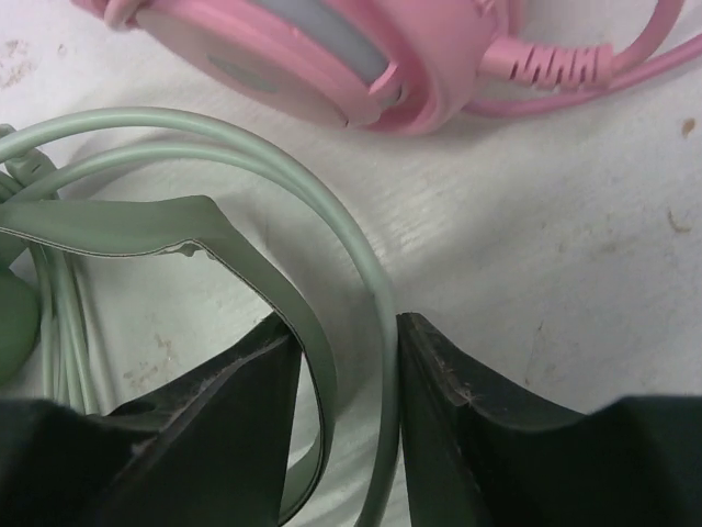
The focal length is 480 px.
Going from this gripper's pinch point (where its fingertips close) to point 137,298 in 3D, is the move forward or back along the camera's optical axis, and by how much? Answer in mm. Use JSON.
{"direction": "forward", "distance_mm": 35}

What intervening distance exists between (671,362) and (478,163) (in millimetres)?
85

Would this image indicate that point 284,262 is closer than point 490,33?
No

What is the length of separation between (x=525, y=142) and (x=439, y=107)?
2.18 inches

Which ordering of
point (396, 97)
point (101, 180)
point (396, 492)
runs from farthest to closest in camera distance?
point (101, 180), point (396, 492), point (396, 97)

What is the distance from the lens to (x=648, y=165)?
14.3cm

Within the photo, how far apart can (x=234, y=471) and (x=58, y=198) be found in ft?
0.484

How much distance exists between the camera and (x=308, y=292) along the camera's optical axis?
0.169 m

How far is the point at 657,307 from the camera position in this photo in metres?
0.144

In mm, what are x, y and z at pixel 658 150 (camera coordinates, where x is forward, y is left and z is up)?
(142, -93, 34)

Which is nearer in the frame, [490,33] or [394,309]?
[490,33]

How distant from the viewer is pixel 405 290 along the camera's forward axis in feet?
0.528

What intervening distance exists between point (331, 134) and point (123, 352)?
117 mm

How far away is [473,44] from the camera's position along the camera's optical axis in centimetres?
9.0

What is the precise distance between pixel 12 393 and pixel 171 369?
0.238 feet

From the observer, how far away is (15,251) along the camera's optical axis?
17.2 centimetres

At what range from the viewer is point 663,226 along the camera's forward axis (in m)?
0.142

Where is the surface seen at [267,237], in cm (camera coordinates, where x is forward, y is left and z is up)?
(17.1, 3.0, 0.9)

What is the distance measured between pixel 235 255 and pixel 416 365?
5.7 cm

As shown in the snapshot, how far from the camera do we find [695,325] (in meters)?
0.141

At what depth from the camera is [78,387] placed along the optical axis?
0.613 feet

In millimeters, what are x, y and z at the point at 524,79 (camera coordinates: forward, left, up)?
(95, -35, 37)

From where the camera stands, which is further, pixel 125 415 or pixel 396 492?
pixel 396 492

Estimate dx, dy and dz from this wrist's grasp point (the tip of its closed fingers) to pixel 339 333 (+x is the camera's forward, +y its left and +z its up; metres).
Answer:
(0.017, 0.002, -0.006)

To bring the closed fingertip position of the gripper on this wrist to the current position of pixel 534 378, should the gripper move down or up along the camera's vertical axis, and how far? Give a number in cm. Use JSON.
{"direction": "down", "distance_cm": 1.9}

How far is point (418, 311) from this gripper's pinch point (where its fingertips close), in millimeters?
27

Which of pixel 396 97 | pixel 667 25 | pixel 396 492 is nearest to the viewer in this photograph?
pixel 396 97
